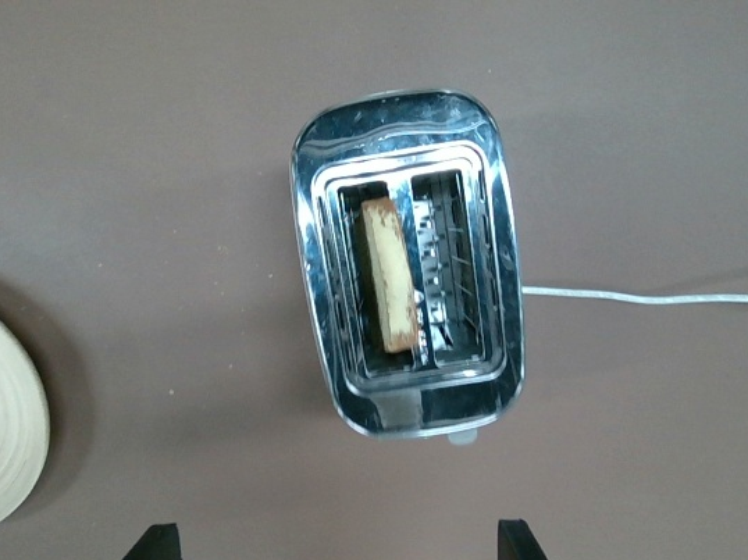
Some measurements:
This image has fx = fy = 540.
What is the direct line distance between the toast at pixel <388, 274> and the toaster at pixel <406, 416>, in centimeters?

approx. 10.9 centimeters

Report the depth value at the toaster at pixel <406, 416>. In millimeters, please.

approx. 404 millimeters

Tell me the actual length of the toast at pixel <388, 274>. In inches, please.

approx. 4.2 inches

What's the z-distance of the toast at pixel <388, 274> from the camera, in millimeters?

approx. 368 millimeters

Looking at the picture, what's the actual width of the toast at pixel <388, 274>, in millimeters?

approx. 26 millimeters

